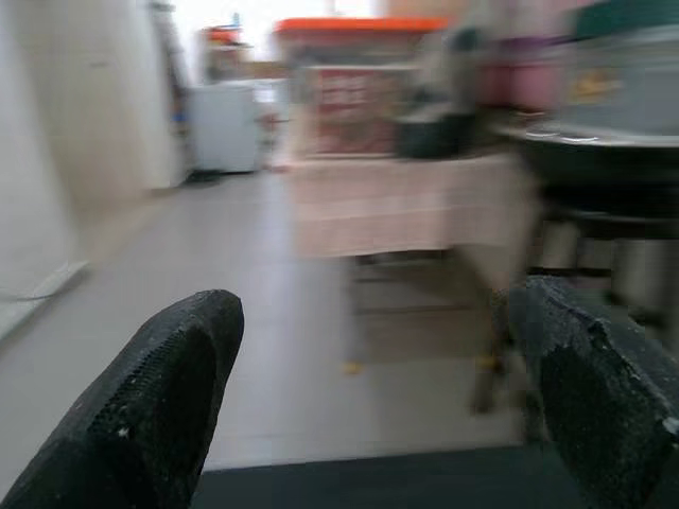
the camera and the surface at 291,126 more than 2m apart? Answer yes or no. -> No
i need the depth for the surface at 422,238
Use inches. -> Estimated at 38.7in.
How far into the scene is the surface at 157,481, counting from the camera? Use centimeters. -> That's 6.5cm.
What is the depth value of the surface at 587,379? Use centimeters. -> It's roughly 7.1cm from the lens.
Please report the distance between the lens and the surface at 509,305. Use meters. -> Its depth is about 0.102m.
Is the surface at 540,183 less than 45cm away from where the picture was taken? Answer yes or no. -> No
